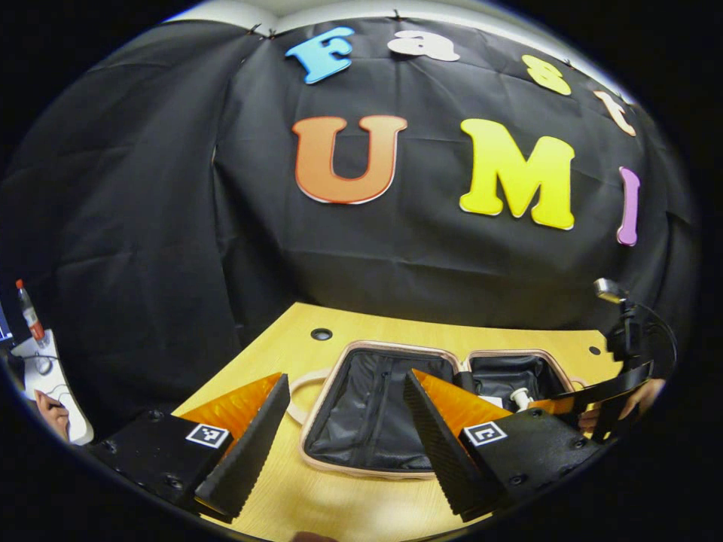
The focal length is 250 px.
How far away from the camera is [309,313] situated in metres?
0.628

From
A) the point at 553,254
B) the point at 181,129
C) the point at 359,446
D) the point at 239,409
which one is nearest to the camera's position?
the point at 239,409

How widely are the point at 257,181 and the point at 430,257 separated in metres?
0.492

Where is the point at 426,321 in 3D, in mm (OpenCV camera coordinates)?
(180, 158, 625)

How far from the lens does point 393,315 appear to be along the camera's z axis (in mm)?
639

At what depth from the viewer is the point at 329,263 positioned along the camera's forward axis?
618 mm

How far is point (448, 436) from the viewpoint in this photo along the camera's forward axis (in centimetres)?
6.7

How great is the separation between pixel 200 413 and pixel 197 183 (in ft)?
2.004

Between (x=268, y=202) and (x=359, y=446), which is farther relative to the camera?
(x=268, y=202)

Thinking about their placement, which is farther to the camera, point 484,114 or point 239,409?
point 484,114

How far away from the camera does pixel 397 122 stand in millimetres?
478

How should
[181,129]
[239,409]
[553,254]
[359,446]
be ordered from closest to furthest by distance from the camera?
[239,409] → [359,446] → [181,129] → [553,254]

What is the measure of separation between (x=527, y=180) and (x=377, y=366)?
0.595 meters

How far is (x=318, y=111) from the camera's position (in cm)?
49.7

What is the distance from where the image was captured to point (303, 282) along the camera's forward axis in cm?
65.6

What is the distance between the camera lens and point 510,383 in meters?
0.355

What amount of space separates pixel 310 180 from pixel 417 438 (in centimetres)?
64.0

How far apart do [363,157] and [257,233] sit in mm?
360

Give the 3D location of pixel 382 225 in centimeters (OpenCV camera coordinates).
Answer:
(5.2, -12.5, 56.4)

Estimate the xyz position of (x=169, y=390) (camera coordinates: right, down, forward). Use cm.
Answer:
(-61.5, 43.9, 48.6)

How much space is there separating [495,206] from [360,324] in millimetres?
478

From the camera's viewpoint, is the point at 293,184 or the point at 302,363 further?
the point at 293,184

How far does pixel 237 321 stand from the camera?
0.679 metres
